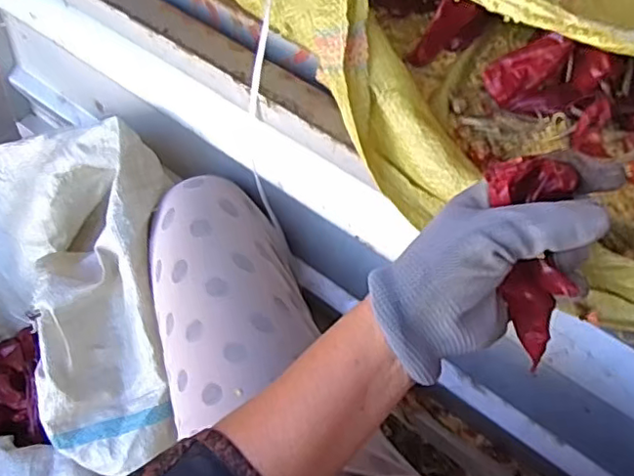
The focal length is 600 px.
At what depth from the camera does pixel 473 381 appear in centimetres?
59.3

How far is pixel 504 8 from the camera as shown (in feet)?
1.254

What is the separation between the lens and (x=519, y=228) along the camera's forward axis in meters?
0.310

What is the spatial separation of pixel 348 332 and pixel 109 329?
1.221ft

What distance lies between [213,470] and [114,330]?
0.333 m

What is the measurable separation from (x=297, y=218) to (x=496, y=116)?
0.199 metres

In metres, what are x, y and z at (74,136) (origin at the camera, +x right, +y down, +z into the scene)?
(-0.271, -0.112, 0.657)

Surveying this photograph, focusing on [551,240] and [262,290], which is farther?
[262,290]

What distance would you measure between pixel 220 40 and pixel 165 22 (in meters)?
0.053

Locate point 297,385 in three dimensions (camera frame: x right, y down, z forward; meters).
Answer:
(-0.011, 0.082, 0.327)

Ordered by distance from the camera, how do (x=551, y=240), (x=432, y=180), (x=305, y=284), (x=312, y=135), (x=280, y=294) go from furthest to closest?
(x=305, y=284) > (x=280, y=294) > (x=312, y=135) > (x=432, y=180) > (x=551, y=240)

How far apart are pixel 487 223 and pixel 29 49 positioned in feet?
2.328

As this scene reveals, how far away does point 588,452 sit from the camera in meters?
0.557

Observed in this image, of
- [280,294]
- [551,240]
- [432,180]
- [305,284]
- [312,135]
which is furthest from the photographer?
[305,284]

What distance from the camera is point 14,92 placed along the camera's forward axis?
0.902m

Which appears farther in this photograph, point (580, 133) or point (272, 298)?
point (272, 298)

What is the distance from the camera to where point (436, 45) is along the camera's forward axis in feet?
1.627

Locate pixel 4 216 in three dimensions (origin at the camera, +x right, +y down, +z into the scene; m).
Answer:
(-0.443, -0.031, 0.810)

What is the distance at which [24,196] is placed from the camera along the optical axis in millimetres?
791

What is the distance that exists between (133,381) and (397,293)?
0.394 meters

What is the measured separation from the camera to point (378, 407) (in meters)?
0.331

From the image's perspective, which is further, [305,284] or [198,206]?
[305,284]

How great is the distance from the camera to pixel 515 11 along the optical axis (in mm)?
379
